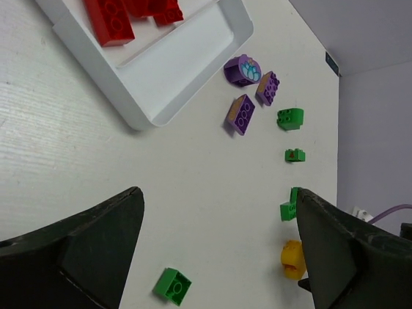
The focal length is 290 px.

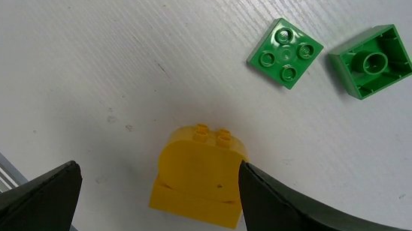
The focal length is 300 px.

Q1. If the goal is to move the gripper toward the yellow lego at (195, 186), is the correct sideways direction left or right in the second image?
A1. right

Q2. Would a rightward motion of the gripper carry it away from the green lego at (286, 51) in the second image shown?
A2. no

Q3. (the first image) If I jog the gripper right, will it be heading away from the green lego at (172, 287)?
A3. yes

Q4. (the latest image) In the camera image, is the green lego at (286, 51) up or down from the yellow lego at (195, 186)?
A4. up

